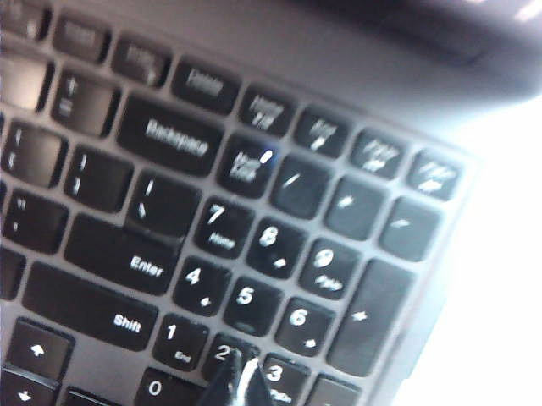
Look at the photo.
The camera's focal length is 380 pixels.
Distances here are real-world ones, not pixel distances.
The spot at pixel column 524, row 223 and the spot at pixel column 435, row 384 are 6 centimeters apart.
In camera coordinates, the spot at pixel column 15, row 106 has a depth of 10 centimeters.
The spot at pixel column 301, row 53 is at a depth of 10 centimeters.
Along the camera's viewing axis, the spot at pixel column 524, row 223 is 10 centimeters out.
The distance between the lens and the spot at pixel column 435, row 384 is 12 centimeters.
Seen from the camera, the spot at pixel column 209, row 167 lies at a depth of 10 centimeters.
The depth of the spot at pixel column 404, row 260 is 10 centimeters.
